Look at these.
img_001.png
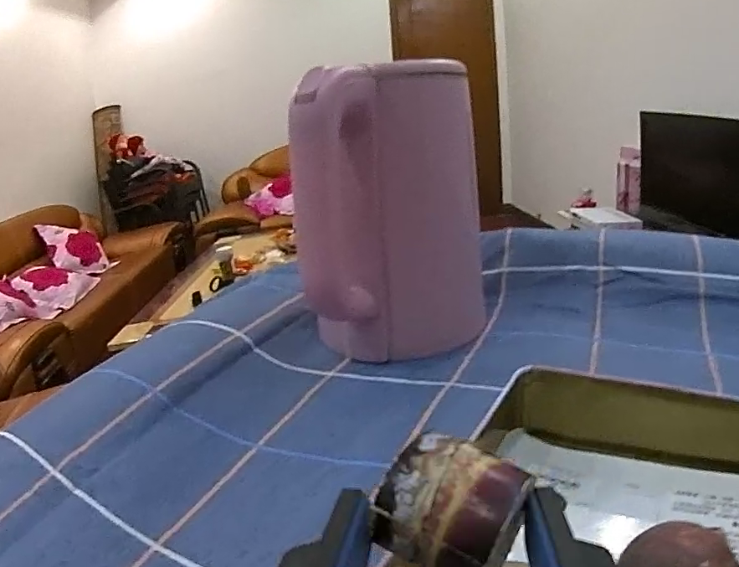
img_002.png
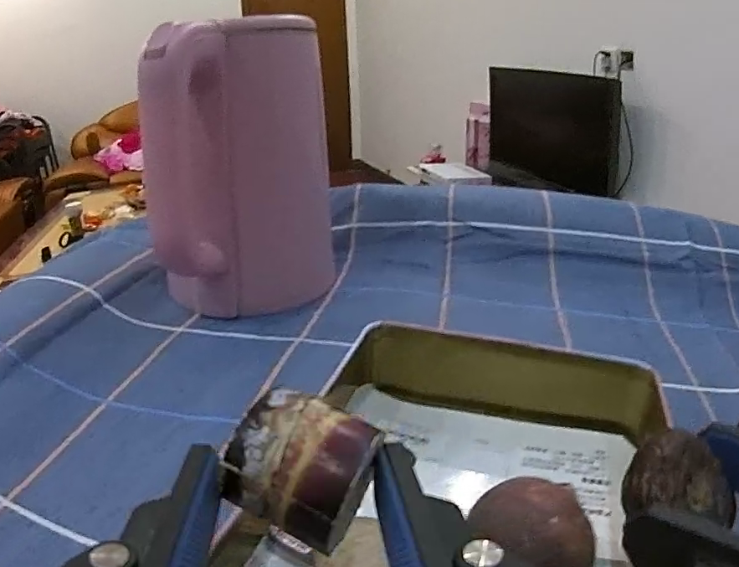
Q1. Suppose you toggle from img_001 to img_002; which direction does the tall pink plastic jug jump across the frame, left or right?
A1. Left

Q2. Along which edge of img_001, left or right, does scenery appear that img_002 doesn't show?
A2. Left

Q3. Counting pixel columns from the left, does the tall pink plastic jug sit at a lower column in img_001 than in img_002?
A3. No

